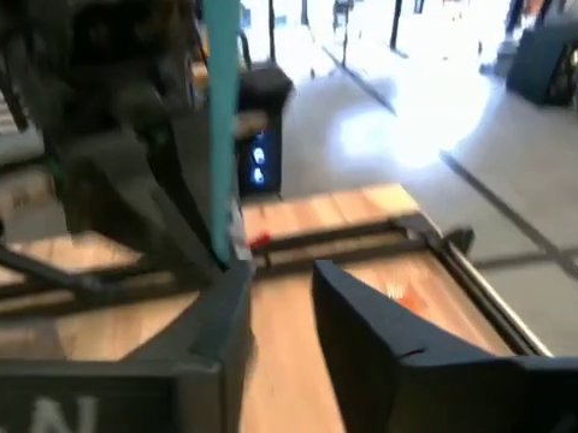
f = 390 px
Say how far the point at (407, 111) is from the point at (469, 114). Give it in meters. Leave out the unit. 0.44
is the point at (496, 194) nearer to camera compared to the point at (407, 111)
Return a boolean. True
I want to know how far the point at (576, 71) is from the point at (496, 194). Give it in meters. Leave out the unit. 1.45
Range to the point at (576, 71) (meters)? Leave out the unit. 2.94
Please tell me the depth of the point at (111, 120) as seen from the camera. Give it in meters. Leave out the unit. 0.17
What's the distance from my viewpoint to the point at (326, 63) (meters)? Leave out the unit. 4.04
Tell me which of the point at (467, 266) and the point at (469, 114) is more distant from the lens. point at (469, 114)
